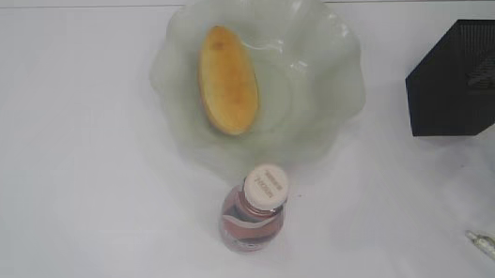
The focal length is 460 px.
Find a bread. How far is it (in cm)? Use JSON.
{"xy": [226, 73], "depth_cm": 46.3}
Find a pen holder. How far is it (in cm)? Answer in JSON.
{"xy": [450, 85], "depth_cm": 43.8}
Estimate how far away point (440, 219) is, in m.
0.490
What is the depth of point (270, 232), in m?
0.396
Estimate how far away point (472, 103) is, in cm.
43.4
